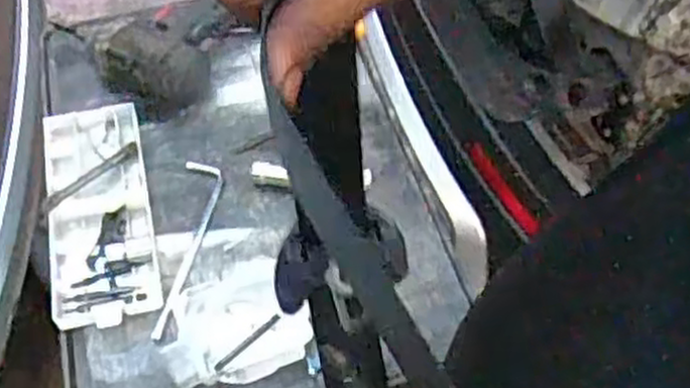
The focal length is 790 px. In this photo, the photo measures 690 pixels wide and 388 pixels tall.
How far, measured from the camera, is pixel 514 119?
130.2 cm

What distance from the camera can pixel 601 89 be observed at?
1203 millimetres

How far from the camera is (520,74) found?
4.158 feet

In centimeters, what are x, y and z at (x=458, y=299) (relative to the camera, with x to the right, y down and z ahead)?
(9.2, 8.5, 64.0)

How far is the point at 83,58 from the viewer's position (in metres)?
0.786

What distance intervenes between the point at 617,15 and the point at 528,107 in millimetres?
218

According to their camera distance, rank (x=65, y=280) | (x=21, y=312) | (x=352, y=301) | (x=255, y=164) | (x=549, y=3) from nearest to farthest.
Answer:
(x=352, y=301), (x=65, y=280), (x=255, y=164), (x=549, y=3), (x=21, y=312)

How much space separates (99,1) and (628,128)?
1660 mm

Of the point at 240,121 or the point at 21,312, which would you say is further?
the point at 21,312

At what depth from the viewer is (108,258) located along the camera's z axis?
2.138ft

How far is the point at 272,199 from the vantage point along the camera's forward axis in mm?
702

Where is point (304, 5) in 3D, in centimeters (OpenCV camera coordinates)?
(-1.5, -6.7, 27.9)

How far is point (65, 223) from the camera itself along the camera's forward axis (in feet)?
2.215

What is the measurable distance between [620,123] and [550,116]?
105mm

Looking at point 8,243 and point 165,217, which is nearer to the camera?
point 165,217

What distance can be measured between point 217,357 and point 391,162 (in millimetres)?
233

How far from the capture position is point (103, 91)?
75.8cm

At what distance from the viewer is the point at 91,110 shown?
29.00 inches

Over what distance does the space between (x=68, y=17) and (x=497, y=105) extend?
4.835 ft

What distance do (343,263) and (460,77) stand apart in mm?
790

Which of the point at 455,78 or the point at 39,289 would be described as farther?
the point at 39,289

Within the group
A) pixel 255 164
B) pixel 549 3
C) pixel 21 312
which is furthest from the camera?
pixel 21 312

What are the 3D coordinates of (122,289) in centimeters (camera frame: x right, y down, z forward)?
(-18.2, 7.8, 64.3)
